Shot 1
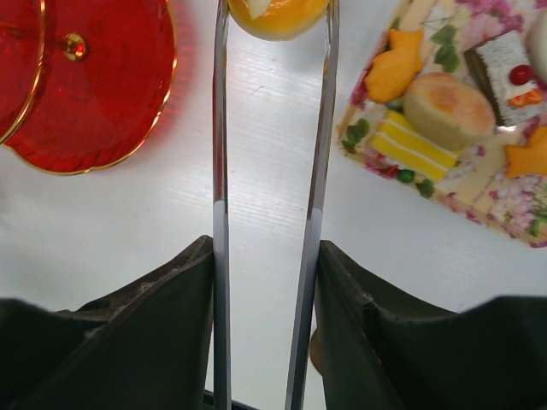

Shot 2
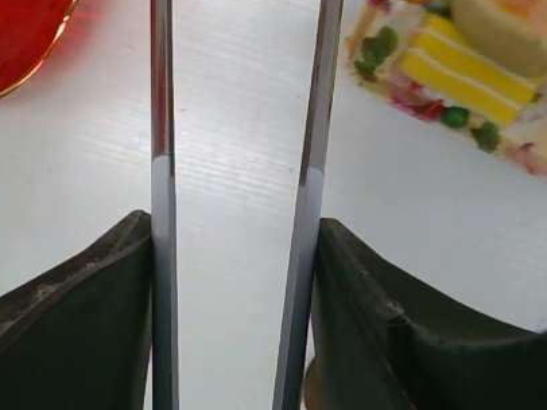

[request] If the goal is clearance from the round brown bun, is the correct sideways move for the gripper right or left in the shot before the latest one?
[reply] left
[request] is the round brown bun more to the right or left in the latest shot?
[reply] right
